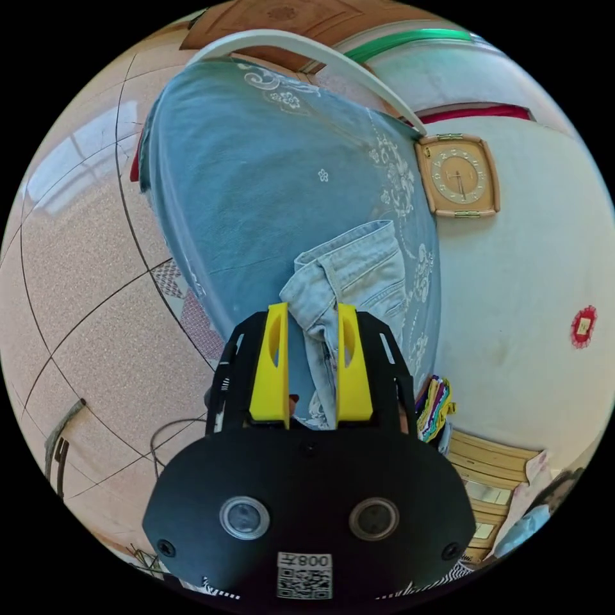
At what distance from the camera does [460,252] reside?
0.839 meters

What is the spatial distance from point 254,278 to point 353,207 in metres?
0.271

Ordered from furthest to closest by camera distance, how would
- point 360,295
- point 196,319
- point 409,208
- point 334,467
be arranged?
point 196,319, point 409,208, point 360,295, point 334,467

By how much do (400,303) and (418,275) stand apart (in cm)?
40.0

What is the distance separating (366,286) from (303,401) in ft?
0.860

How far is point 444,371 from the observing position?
1.343 m

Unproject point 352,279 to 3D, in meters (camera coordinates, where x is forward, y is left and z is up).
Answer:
(0.304, -0.076, 0.057)

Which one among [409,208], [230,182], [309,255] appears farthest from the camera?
[409,208]

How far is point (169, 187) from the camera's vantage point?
157 mm

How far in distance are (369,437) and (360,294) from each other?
0.305 metres

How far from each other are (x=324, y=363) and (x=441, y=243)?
1.123 metres

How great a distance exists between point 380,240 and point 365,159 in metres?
0.255

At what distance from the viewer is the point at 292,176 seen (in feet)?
0.772

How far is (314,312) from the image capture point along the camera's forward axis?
0.267 metres

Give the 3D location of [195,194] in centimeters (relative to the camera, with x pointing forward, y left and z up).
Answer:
(16.7, 14.0, 14.5)

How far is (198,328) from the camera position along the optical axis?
739mm

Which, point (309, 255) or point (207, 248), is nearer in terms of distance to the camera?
point (207, 248)

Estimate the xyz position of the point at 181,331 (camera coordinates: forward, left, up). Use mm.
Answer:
(692, 572, -86)

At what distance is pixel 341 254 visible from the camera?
0.289 m

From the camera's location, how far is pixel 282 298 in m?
0.259

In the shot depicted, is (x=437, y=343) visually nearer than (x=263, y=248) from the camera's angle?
No

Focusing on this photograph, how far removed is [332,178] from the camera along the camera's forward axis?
0.293 meters

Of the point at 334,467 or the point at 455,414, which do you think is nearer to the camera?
the point at 334,467
